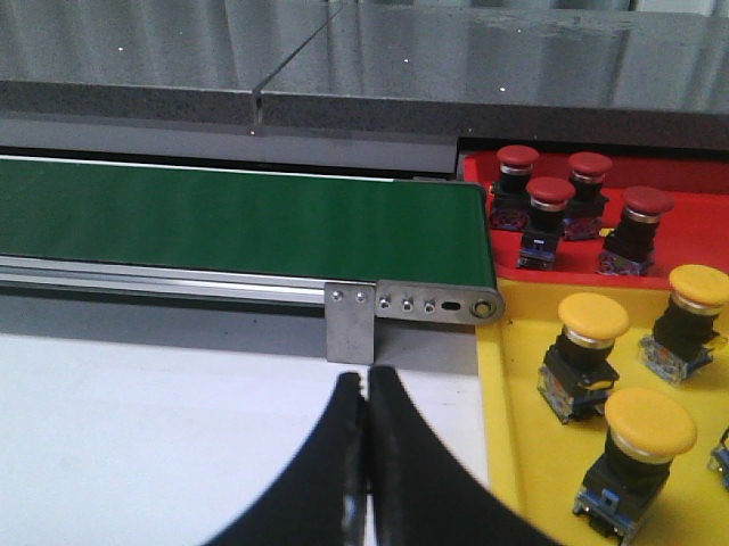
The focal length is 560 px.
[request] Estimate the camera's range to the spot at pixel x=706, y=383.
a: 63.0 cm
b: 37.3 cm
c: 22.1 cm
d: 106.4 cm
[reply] b: 37.3 cm
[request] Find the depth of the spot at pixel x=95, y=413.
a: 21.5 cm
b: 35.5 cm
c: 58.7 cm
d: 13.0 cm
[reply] b: 35.5 cm
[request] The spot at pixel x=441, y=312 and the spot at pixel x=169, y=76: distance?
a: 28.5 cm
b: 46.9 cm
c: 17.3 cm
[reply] b: 46.9 cm
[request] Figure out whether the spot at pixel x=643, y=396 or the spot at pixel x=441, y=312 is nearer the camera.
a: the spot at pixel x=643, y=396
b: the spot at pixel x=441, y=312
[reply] a: the spot at pixel x=643, y=396
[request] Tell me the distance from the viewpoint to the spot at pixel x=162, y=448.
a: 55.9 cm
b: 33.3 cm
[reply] b: 33.3 cm
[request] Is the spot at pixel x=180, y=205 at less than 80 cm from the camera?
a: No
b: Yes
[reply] b: Yes
